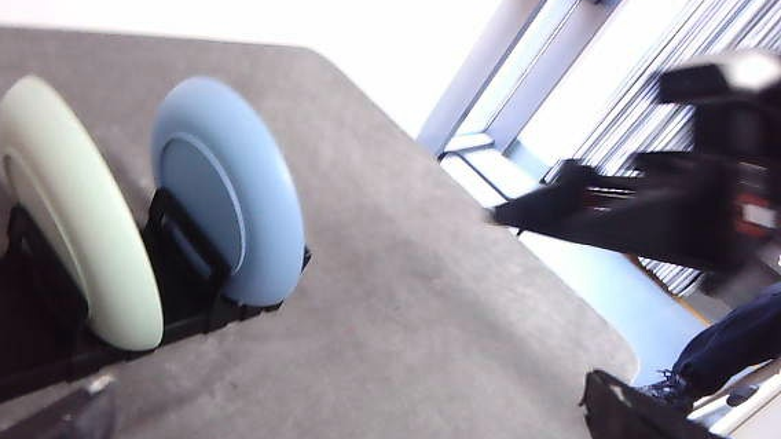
- What's the depth of the blue plate at (217, 156) in this frame in m? No need to be exact.
- 0.46 m
- Which way is the blue plate at (217, 156), left or right of the gripper jaws?
- left
